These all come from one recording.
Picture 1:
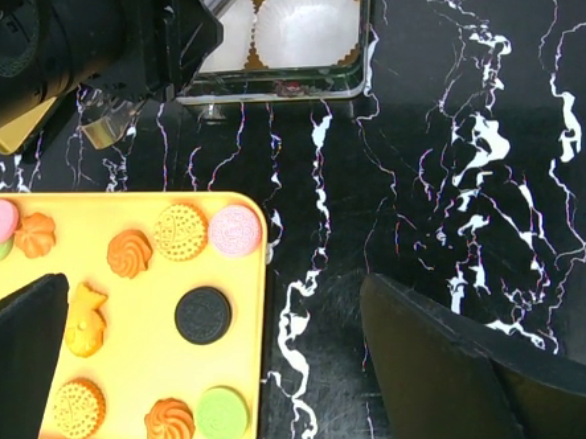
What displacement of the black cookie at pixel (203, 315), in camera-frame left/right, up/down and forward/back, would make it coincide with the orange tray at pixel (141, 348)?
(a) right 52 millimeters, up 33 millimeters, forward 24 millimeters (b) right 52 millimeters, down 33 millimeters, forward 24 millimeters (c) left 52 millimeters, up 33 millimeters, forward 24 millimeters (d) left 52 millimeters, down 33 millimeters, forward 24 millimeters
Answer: (d) left 52 millimeters, down 33 millimeters, forward 24 millimeters
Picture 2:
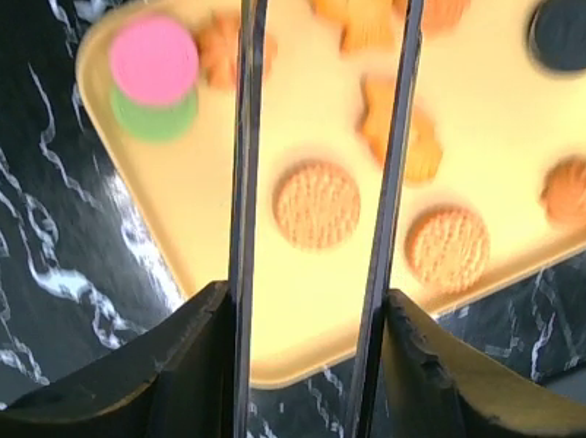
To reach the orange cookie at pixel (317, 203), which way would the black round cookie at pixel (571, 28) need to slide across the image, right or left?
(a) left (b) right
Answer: (a) left
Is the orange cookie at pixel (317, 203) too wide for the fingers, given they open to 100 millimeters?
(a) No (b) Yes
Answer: (a) No
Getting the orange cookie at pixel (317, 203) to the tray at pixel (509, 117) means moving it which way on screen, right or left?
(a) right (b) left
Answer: (a) right
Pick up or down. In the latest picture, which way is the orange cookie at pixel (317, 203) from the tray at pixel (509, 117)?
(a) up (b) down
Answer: (b) down
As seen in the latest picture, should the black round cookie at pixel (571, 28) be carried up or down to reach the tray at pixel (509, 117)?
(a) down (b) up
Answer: (a) down
